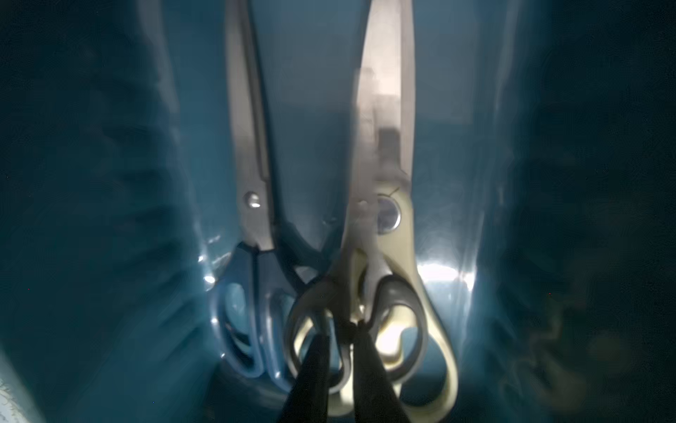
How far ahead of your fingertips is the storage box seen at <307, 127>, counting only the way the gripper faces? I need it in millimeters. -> I'd say 38 mm.
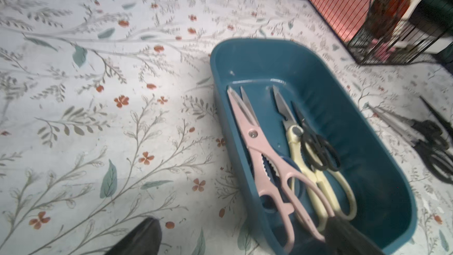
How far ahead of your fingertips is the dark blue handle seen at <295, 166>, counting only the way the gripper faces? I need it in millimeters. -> I'd say 104 mm.
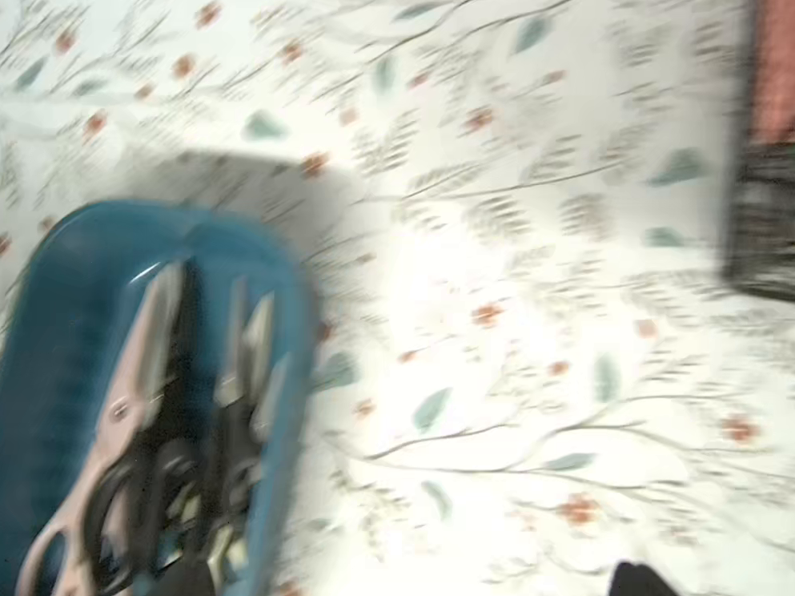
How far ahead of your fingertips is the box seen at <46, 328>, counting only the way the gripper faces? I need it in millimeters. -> I'd say 198 mm.
